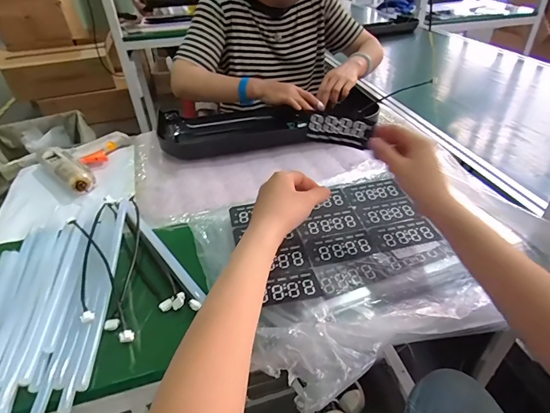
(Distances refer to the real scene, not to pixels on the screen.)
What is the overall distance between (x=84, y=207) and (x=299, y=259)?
364 millimetres

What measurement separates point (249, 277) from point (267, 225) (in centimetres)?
5.5

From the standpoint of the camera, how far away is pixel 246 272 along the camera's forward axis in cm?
34.3

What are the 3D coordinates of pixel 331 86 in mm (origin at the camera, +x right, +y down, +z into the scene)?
(130, -277, 810)

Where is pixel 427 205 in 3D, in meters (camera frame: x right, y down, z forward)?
(0.179, -0.002, 0.406)

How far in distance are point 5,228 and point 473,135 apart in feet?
2.942

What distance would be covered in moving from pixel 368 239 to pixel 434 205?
12.1 cm

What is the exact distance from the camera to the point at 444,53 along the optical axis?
158.4 centimetres

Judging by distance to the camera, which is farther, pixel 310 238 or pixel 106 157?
pixel 106 157

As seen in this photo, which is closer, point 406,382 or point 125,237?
point 125,237

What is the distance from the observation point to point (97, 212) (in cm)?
57.8

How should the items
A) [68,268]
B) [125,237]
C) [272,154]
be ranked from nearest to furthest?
[68,268]
[125,237]
[272,154]

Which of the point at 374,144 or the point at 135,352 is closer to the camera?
the point at 135,352

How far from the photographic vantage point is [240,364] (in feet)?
0.993

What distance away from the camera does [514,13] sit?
182.7 cm

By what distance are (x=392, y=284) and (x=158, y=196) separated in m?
0.402

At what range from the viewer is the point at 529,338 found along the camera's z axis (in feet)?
1.120

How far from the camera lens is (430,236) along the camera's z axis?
0.493 m

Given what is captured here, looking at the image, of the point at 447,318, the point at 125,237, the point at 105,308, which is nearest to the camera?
the point at 447,318

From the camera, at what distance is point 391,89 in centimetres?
201.9

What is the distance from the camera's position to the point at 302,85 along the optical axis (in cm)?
106.4

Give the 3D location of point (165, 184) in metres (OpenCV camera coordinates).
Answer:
(-0.191, -0.039, 0.628)

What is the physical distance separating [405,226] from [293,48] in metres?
0.663
